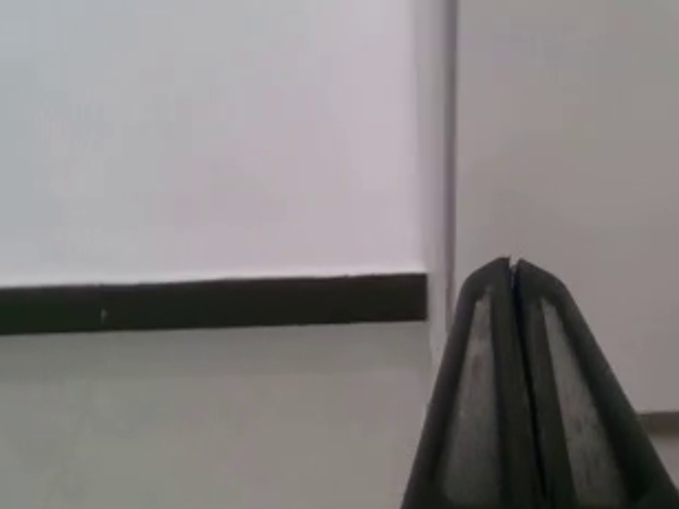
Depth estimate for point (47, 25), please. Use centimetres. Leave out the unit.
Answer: 56.9
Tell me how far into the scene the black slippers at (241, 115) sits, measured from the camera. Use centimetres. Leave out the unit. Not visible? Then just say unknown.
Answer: unknown
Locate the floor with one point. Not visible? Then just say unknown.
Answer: (80, 505)
